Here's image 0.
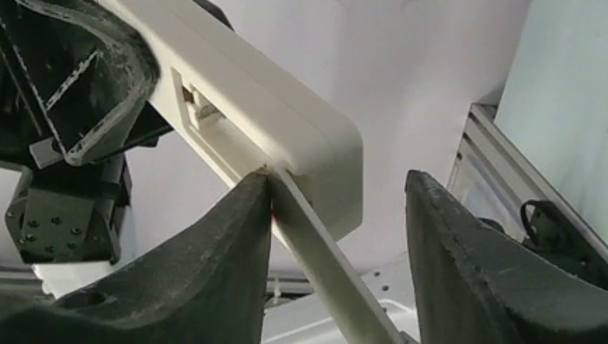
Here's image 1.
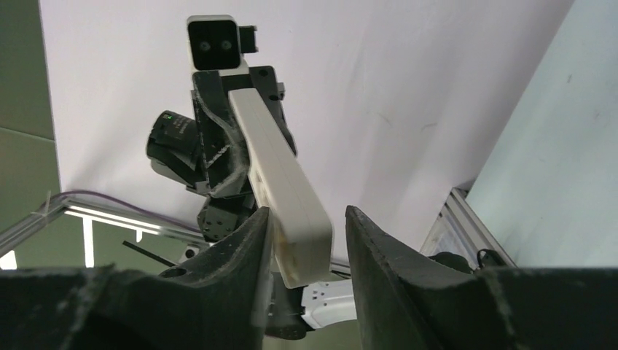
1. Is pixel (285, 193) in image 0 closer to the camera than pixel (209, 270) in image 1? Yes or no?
no
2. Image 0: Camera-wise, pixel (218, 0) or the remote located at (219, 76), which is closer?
remote located at (219, 76)
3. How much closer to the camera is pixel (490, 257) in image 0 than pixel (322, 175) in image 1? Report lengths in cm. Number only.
64.7
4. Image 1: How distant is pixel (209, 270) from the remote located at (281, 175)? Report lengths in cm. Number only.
7.7
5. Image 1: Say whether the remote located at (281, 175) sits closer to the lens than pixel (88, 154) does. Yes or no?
yes
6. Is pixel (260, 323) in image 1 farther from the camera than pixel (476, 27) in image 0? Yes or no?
no
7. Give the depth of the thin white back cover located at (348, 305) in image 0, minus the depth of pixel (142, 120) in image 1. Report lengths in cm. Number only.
-58.3
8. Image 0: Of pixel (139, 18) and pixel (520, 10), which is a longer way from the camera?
pixel (520, 10)
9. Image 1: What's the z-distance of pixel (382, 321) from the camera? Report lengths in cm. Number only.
7.2
